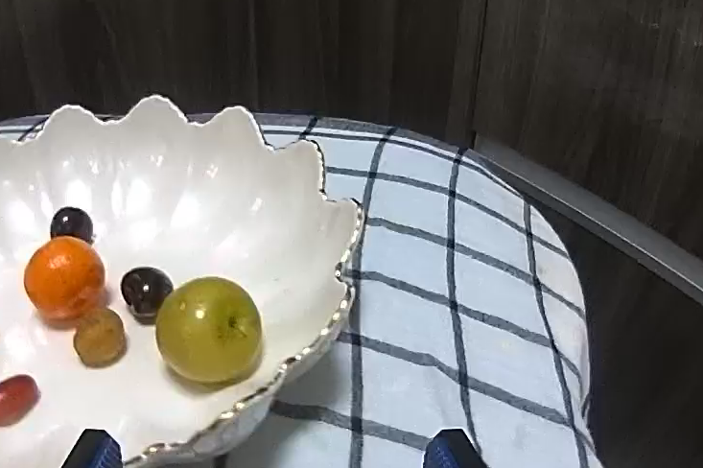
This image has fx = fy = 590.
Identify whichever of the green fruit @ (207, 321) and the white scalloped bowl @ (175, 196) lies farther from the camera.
white scalloped bowl
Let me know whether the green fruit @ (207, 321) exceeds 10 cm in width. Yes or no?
no
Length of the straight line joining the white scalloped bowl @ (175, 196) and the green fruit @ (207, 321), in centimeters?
14.1
